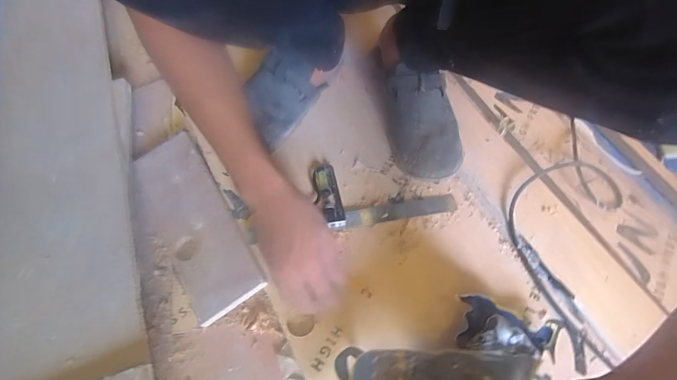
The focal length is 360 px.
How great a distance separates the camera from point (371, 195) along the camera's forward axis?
0.54 meters

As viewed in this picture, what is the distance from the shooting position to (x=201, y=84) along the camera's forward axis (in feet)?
1.28

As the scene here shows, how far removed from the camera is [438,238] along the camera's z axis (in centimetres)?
51.1

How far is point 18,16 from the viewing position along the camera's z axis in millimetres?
626

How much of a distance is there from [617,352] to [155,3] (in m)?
0.59

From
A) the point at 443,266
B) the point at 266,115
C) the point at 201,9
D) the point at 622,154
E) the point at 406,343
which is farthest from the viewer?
the point at 622,154

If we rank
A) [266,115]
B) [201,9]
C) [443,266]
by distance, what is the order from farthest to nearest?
[266,115]
[443,266]
[201,9]

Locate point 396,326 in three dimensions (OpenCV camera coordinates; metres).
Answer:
(0.071, 0.168, 0.445)

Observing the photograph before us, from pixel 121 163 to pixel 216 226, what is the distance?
17.4 centimetres

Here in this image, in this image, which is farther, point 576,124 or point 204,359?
point 576,124

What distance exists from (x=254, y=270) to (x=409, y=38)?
0.38 metres

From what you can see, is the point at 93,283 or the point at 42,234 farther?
the point at 42,234

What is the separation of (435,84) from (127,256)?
1.631 ft

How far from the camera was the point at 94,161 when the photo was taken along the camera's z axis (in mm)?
533

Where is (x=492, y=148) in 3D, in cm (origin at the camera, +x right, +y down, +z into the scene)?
(25.7, -6.9, 60.3)

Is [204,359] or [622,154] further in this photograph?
[622,154]

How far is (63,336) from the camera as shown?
424 mm

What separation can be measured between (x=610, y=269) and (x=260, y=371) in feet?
1.62

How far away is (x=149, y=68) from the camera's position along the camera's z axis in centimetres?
68.1

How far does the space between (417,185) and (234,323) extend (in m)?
0.32

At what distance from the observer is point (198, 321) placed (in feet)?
1.46

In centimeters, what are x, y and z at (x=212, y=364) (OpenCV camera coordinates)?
(-15.4, 21.5, 44.3)

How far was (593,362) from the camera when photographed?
1.434 feet
